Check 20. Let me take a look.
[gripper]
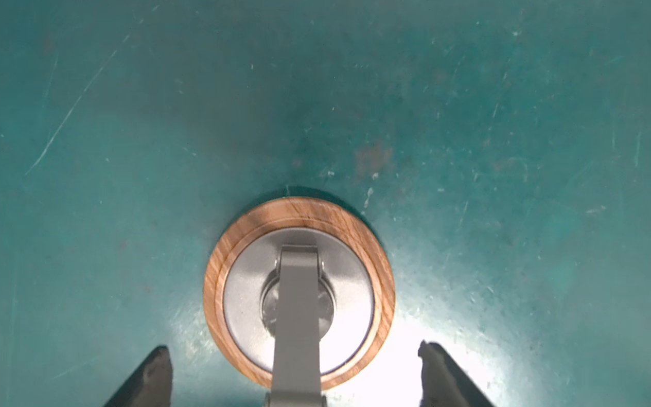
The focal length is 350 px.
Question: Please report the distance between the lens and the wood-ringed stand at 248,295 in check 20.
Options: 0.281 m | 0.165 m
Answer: 0.165 m

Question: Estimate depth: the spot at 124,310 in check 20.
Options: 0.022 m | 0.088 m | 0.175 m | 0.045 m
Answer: 0.175 m

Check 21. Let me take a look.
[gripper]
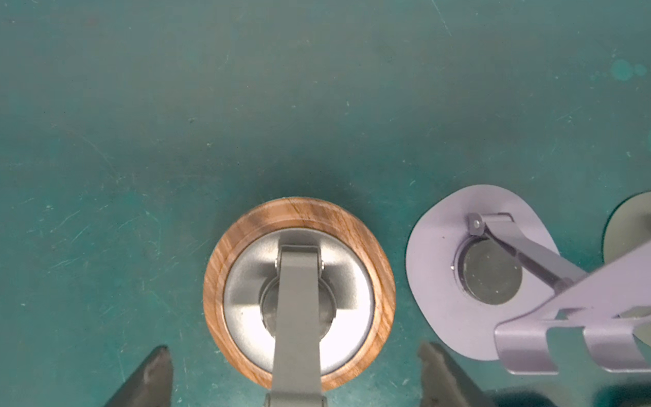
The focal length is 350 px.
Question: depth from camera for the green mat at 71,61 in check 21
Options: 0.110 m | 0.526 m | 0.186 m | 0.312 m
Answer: 0.186 m

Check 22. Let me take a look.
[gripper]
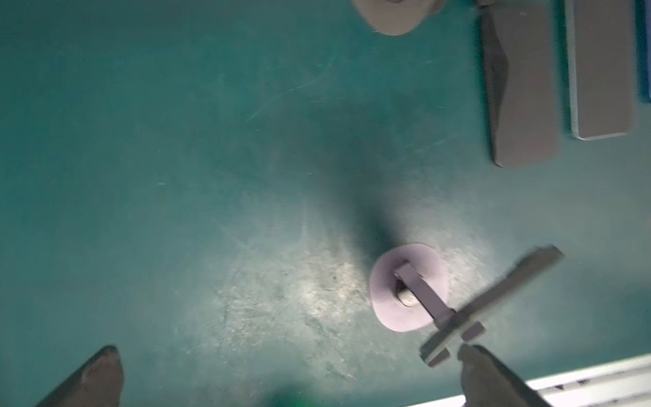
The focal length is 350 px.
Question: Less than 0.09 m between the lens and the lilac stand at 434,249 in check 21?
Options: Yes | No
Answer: No

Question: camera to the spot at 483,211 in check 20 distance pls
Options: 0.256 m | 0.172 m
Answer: 0.172 m

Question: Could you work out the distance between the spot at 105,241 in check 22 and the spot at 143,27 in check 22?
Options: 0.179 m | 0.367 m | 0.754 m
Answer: 0.179 m

